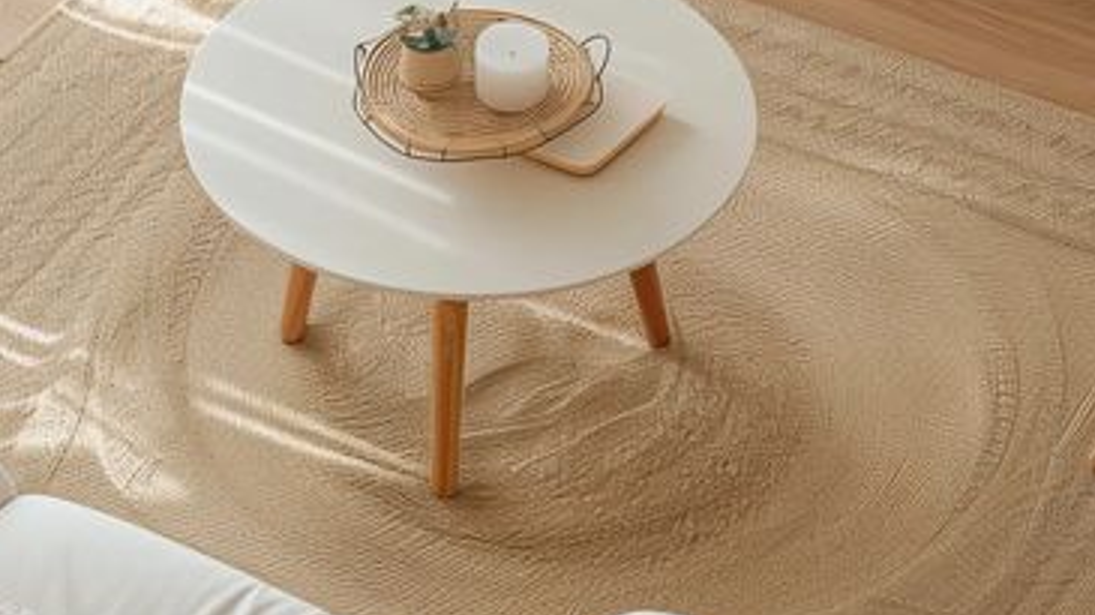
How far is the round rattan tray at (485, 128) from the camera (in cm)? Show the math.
Endpoints: (354, 85), (603, 85)
Physical size ~ 29.9 cm
Size in the image = 603 - 354 = 249 px
Focal length ~ 2620 px
Distance from the camera = focal length * physical size / size in the image = 2620 * 29.9 / 249 = 314.6 cm
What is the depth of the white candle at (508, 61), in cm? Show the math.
Endpoints: (513, 18), (513, 115)
Physical size ~ 11.6 cm
Size in the image = 115 - 18 = 97 px
Distance from the camera = focal length * physical size / size in the image = 2620 * 11.6 / 97 = 313.3 cm
